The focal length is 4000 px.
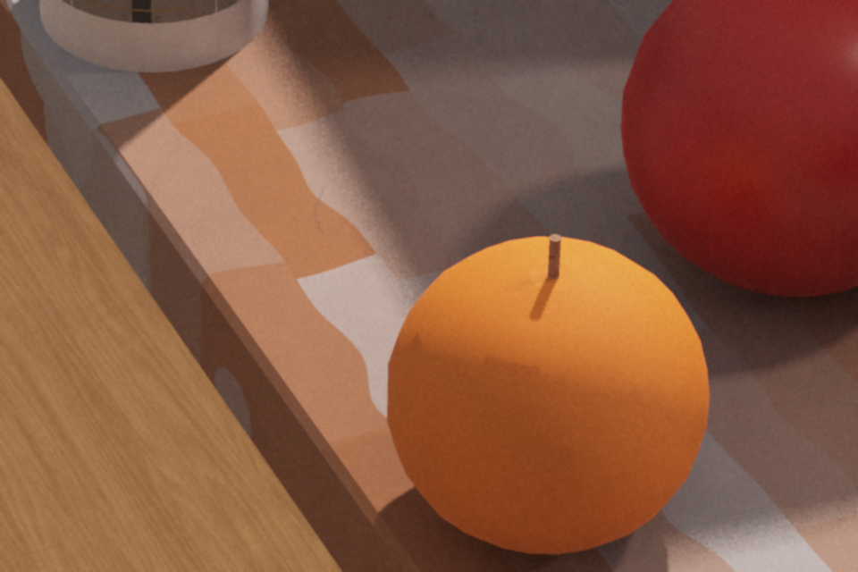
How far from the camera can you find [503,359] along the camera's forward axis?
2.748ft

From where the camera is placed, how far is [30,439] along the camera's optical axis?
223.1 centimetres

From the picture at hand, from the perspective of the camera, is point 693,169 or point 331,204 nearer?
point 693,169

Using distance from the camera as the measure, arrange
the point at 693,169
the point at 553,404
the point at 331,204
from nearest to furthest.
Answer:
the point at 553,404 → the point at 693,169 → the point at 331,204

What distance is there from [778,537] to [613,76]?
0.18m

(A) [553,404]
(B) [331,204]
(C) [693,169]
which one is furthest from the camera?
(B) [331,204]

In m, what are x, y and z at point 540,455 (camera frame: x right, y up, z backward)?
(0.023, -0.035, -0.837)

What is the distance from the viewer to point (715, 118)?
0.91 meters

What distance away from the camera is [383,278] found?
956 mm

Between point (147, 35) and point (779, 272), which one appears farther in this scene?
point (147, 35)

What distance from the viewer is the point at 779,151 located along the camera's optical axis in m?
0.90

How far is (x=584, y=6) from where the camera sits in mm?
1053

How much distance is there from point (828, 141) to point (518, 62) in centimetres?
14.6

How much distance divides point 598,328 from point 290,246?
0.14m

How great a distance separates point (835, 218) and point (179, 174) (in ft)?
0.57

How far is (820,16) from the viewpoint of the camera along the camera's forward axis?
91.3 centimetres

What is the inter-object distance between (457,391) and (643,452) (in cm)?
4.1

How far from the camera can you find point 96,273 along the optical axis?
235.4 cm

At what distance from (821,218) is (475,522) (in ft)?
0.39

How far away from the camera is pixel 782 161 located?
0.90 meters

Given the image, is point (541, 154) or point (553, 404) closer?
point (553, 404)

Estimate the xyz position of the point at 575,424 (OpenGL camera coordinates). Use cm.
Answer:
(3.1, -2.9, -83.5)

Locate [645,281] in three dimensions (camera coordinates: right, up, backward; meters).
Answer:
(0.047, 0.001, -0.858)
